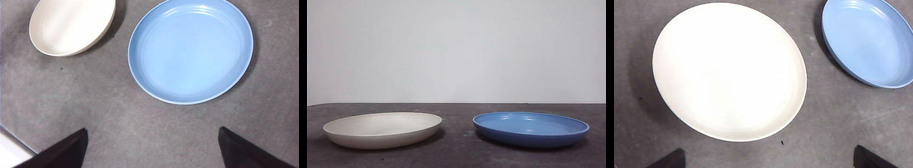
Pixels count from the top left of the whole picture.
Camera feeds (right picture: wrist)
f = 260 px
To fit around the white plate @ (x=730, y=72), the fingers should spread 20.2 centimetres.
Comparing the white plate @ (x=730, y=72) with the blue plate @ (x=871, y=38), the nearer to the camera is the white plate.
